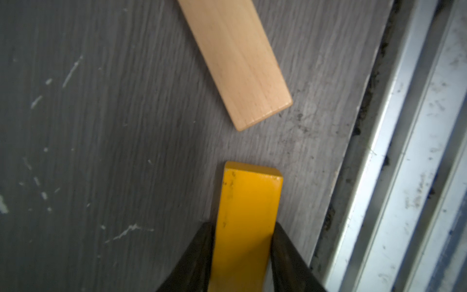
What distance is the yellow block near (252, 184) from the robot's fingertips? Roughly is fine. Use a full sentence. From the end effector fingertips to the yellow block near (252, 184) it is 4cm.
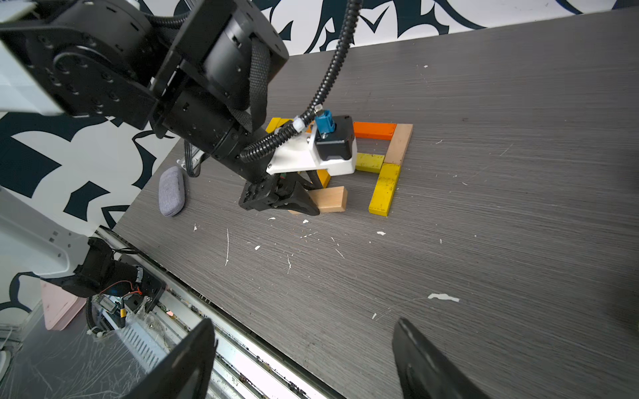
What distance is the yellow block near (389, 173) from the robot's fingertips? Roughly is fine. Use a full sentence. From the end effector fingertips to the yellow block near (389, 173) it is 33cm.
